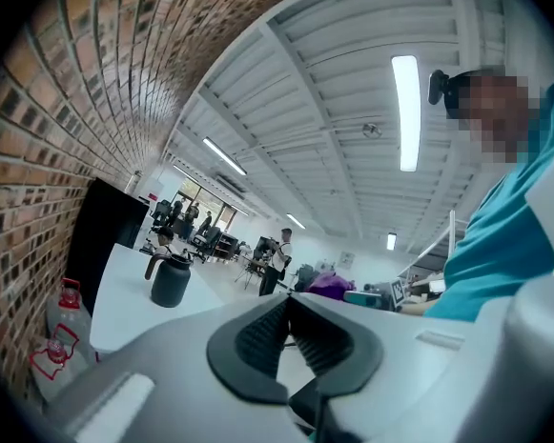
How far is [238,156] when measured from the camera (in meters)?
3.412

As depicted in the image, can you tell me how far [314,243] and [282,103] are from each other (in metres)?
4.420

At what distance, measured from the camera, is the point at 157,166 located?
14.790 ft

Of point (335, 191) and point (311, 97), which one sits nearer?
point (311, 97)

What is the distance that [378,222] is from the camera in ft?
11.258

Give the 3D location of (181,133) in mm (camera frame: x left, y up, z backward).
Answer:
(2445, 2228, -2984)

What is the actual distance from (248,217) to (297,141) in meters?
3.756

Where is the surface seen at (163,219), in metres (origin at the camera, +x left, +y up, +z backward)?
(3.665, 0.071, -4.007)

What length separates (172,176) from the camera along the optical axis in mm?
4868

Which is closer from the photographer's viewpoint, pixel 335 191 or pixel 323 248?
pixel 335 191

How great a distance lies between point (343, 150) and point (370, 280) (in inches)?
153.94

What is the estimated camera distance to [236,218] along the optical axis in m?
5.437

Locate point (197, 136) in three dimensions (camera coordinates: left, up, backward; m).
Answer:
(2.092, 2.222, -3.222)

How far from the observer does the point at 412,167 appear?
113.6 cm

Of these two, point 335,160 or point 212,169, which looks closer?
point 335,160

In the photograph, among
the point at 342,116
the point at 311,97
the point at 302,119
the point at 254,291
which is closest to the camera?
the point at 311,97

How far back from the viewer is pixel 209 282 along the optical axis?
9.714ft

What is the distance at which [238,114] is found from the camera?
2.152 m

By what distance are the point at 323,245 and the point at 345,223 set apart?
111.3 centimetres

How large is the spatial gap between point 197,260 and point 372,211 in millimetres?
5065

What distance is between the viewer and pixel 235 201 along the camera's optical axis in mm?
5231

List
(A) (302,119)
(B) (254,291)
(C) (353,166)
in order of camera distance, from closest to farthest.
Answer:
(A) (302,119) → (C) (353,166) → (B) (254,291)

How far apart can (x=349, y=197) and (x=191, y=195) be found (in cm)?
522.2
